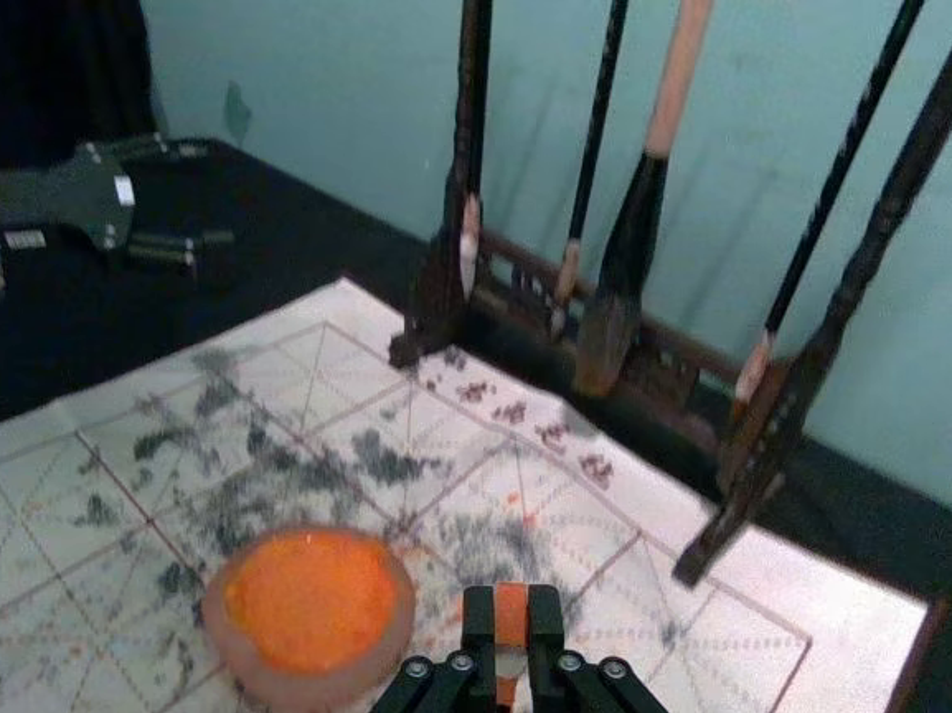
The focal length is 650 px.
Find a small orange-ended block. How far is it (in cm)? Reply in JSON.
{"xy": [510, 594], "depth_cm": 15.3}
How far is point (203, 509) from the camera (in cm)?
36.8
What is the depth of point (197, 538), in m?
0.35
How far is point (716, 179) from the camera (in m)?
0.43
